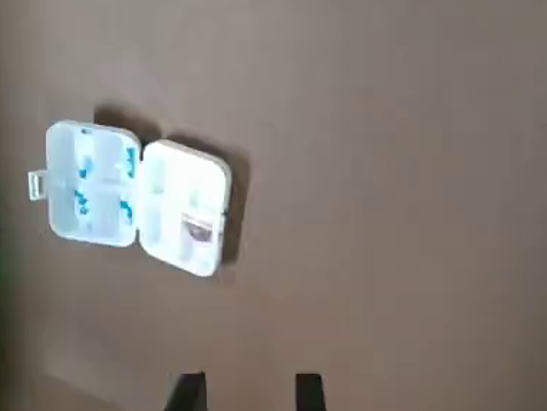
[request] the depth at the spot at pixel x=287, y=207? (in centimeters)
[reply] 44.0 centimeters
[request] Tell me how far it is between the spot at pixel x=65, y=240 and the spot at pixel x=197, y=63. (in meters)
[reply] 0.248 meters
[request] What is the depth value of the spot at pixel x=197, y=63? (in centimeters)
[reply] 41.6 centimeters
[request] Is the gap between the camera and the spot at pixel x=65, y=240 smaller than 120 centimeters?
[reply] yes
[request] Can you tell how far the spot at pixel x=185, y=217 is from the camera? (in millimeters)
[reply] 463 millimeters
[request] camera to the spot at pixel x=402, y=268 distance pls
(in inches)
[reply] 16.7 inches
